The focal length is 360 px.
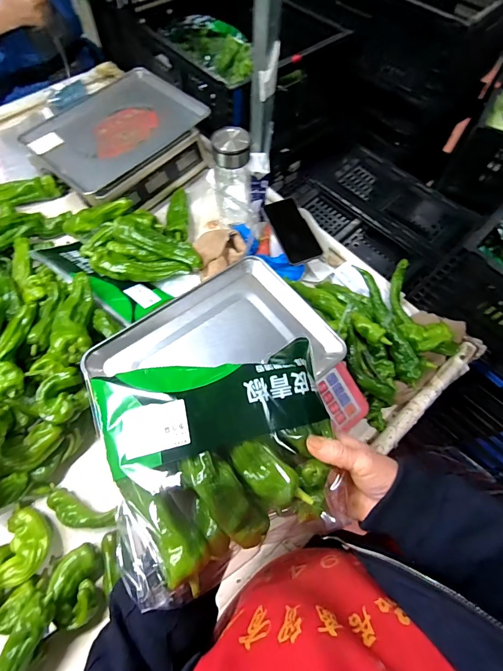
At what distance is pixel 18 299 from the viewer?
1.990ft

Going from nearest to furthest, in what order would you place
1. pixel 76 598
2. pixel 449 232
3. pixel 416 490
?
pixel 416 490 < pixel 76 598 < pixel 449 232

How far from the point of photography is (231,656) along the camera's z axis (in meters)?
0.246

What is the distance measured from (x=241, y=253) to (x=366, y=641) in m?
0.556

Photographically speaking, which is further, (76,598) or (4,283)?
(4,283)

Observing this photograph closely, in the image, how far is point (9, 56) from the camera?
34.40 inches

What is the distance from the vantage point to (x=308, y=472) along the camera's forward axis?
1.084 feet

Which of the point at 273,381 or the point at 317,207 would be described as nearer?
the point at 273,381

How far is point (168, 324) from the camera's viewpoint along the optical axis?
1.838 ft

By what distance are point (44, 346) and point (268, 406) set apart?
41.4 centimetres

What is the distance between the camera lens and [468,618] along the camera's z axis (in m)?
0.217

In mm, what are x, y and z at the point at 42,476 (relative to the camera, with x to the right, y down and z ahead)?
(-310, 210, 533)

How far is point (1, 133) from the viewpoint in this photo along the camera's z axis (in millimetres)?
906

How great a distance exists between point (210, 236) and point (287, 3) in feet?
2.443

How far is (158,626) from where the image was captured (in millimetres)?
307

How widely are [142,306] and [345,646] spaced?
0.565 meters

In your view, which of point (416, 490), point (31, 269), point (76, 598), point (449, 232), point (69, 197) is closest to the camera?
point (416, 490)

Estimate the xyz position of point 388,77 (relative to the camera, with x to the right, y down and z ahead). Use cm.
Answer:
(36.3, -68.3, 95.2)

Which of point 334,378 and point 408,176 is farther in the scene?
point 408,176

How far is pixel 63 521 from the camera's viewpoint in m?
0.511

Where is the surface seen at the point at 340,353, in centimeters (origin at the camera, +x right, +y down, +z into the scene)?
(13.1, 2.7, 52.9)

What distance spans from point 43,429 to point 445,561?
52.6 centimetres

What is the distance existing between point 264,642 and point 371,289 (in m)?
0.531
